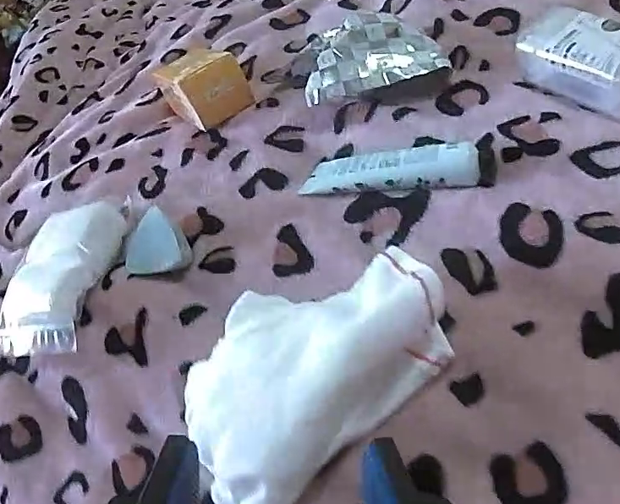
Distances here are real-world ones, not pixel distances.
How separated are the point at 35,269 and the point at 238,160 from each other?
0.507 ft

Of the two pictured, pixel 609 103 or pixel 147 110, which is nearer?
pixel 609 103

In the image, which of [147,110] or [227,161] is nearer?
[227,161]

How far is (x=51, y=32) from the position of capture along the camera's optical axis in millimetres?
623

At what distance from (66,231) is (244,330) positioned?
0.170m

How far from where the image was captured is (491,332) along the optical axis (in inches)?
8.73

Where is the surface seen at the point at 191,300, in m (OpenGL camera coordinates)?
(-0.067, -0.027, -0.287)

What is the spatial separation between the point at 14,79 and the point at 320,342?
0.632 meters

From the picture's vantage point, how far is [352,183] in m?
0.294

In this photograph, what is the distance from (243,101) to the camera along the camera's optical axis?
0.379 m

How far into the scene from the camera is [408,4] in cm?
39.5

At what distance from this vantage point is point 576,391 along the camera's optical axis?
19.4 centimetres

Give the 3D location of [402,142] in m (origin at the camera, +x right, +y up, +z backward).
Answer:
(0.056, 0.067, -0.310)

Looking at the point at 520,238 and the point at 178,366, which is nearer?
the point at 520,238

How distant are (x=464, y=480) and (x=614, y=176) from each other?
171mm

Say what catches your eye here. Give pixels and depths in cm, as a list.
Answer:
- cloth [314,370]: 19.6 cm

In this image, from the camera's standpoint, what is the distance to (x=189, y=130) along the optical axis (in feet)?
1.293

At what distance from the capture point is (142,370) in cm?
27.5
